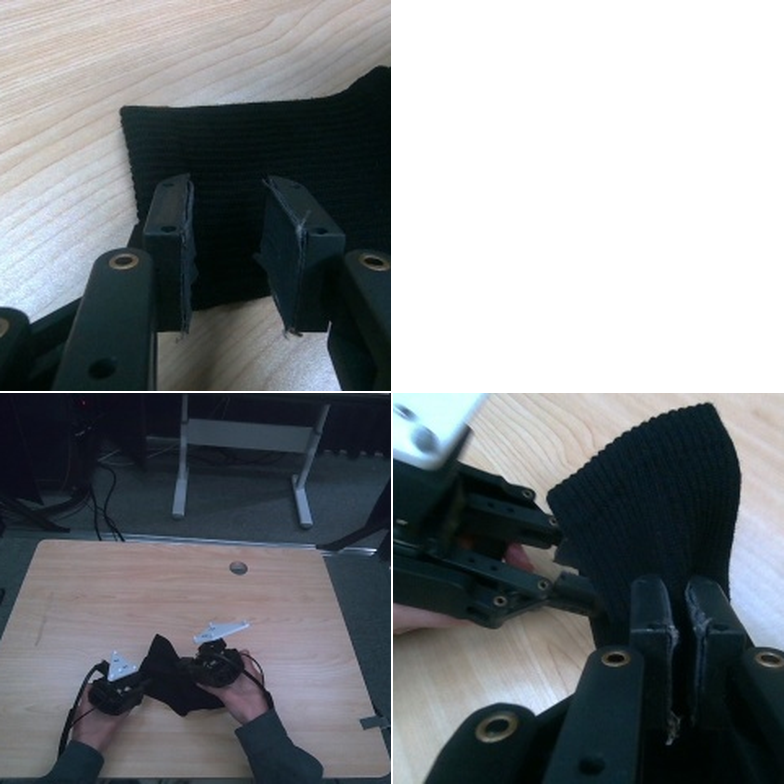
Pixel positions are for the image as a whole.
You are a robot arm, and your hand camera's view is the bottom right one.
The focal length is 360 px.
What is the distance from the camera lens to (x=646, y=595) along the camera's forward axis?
3.50 inches

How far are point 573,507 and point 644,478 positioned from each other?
0.080 feet

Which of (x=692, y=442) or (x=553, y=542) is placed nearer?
(x=692, y=442)

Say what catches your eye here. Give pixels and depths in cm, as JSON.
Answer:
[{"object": "sock", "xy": [659, 507], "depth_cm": 10.1}]

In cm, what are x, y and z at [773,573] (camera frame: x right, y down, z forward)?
(10.7, -0.9, 19.3)

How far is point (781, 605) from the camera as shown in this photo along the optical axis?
183 mm

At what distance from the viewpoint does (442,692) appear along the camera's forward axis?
22.6 centimetres

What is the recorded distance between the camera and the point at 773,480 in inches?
8.82

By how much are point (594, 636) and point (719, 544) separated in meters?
0.10

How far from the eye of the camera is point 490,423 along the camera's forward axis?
1.189 ft

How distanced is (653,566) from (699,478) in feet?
0.10

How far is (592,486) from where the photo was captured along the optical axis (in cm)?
10.8

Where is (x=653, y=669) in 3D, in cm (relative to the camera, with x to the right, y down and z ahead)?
(1.4, 1.8, 7.8)

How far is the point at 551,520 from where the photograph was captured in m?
0.21

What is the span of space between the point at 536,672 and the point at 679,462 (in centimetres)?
15.3

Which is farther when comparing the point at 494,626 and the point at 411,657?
the point at 411,657

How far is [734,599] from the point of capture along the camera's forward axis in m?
0.19

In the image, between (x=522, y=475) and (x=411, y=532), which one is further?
(x=522, y=475)
